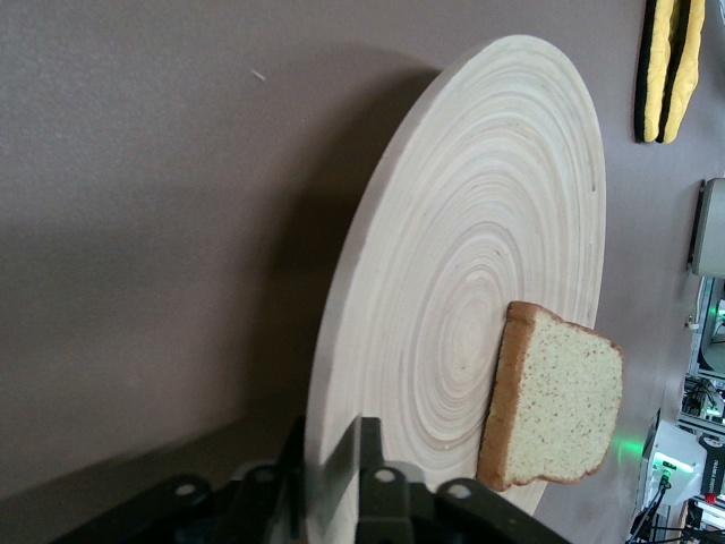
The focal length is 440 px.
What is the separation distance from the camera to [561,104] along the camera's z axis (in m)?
0.235

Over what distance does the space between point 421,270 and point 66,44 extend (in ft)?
0.454

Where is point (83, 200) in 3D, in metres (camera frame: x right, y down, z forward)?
(-0.073, -0.020, 0.112)

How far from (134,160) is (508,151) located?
0.579ft

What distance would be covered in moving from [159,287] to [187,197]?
28 millimetres

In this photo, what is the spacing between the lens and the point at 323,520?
12.8 cm

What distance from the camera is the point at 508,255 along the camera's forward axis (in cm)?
26.3

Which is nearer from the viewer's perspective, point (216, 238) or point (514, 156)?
point (216, 238)

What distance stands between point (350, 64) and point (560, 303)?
0.760 ft

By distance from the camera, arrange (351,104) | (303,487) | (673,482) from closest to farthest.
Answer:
(303,487)
(351,104)
(673,482)

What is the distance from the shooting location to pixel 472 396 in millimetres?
263

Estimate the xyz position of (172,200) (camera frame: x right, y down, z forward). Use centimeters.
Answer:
(-5.7, -2.3, 12.9)

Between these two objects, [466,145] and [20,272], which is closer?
[20,272]

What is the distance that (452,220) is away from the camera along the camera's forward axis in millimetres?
202

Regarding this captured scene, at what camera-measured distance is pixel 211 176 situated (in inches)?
5.37

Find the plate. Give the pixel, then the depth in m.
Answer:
[476,251], 0.231 m

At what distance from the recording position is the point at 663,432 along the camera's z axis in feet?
3.531

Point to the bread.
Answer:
[555, 397]

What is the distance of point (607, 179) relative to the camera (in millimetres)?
457
